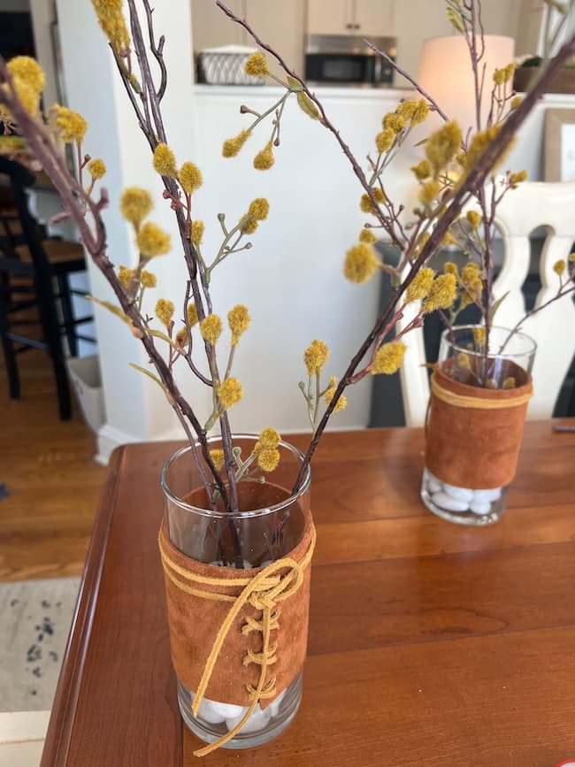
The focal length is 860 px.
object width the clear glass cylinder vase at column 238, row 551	0.08 m.
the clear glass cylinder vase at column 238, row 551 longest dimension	0.22 m.
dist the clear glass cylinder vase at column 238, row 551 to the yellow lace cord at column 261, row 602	0.05 m.
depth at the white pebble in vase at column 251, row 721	0.60 m.
